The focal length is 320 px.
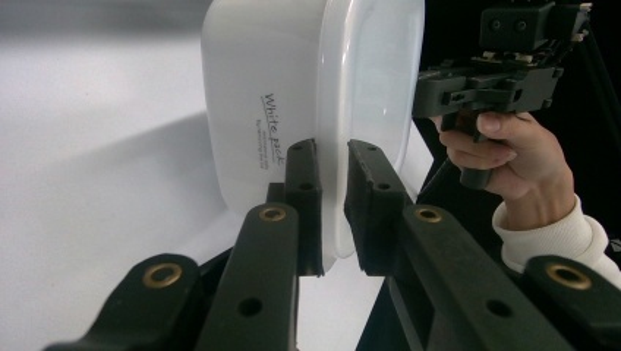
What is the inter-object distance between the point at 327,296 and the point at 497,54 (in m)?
0.228

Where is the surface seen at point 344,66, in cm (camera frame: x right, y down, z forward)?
(1.1, -3.5, 10.2)

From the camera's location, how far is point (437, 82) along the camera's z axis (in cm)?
19.4

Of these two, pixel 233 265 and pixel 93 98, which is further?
pixel 93 98

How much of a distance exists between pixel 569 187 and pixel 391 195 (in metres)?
0.289

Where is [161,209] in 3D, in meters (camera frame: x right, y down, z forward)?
(-0.075, 0.017, 0.160)

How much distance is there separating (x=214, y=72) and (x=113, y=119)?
0.204ft

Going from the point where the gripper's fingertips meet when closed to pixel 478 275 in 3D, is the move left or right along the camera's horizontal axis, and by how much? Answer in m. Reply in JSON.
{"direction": "right", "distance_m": 0.023}

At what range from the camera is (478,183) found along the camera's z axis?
0.912ft

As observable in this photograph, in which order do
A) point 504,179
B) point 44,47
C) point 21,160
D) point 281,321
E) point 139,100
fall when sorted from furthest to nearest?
1. point 504,179
2. point 139,100
3. point 44,47
4. point 21,160
5. point 281,321

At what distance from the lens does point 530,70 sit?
0.206 metres

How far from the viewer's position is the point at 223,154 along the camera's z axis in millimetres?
149

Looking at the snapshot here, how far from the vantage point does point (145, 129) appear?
0.555 ft

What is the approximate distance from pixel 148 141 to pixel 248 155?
0.204 feet

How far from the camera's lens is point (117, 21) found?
7.05 inches

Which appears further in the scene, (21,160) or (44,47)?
(44,47)

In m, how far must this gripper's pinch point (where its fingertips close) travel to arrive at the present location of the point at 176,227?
0.097

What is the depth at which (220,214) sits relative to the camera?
18.6cm

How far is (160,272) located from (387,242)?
0.177 ft

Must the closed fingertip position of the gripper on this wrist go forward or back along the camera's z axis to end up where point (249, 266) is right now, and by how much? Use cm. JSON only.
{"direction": "back", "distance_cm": 5.0}

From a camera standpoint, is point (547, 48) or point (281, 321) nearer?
point (281, 321)

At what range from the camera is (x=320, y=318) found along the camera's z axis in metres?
0.217

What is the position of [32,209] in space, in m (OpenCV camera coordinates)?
(-0.107, 0.013, 0.121)

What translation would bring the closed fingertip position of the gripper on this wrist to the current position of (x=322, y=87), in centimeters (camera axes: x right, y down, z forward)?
(-0.1, -2.4, -0.5)

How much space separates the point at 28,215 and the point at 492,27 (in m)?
0.298

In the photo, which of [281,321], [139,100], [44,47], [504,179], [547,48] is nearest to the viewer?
[281,321]

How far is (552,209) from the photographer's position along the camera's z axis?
0.290m
